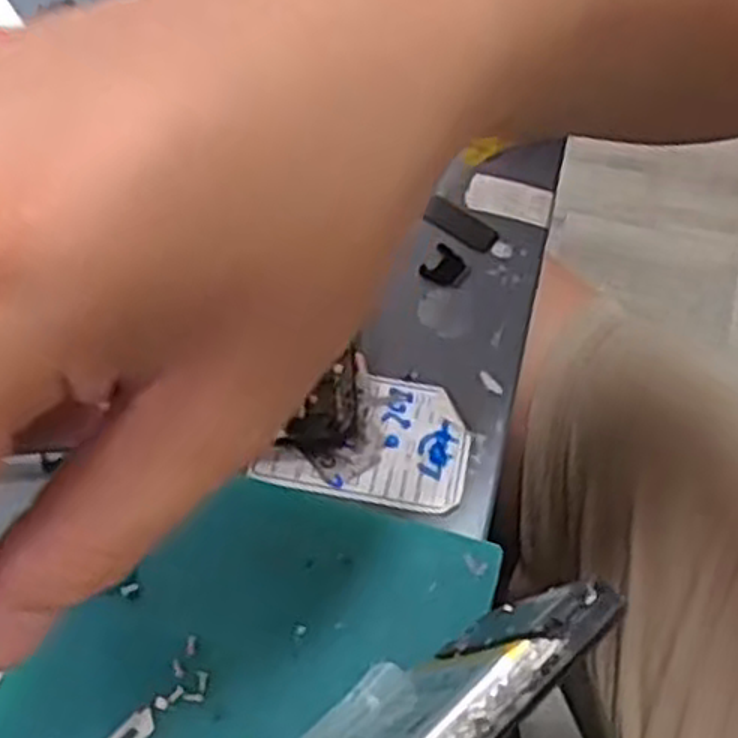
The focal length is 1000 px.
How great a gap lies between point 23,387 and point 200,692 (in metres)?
0.11

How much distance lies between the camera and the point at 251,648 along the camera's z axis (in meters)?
0.23

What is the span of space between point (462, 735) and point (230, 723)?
8.4 centimetres

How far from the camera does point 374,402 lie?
0.952ft

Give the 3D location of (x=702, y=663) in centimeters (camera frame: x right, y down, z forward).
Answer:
(16.2, 14.4, 48.0)

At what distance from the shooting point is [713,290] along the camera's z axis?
1347 millimetres

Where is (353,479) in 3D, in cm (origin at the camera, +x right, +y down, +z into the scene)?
(-0.4, 3.1, 27.7)

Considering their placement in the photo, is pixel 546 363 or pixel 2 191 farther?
pixel 546 363

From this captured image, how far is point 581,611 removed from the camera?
0.559 ft

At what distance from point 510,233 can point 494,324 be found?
3.7cm

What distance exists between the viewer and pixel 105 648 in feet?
0.76

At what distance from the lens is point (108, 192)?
0.472ft

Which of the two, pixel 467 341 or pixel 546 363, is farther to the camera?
pixel 546 363

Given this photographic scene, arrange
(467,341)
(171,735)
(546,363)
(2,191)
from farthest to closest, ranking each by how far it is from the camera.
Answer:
(546,363) > (467,341) > (171,735) > (2,191)

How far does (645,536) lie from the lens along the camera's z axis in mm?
508

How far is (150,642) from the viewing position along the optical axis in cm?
23.4

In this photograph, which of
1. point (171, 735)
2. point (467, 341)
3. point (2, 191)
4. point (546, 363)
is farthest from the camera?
point (546, 363)

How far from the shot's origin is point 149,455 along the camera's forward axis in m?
0.17

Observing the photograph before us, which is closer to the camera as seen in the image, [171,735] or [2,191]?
[2,191]

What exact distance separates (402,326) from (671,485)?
27.0 cm

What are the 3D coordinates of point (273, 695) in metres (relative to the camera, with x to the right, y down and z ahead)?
(-0.022, 0.076, 0.228)

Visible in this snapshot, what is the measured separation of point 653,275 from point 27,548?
4.093 feet

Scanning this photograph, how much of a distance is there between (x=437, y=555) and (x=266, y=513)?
0.147 feet
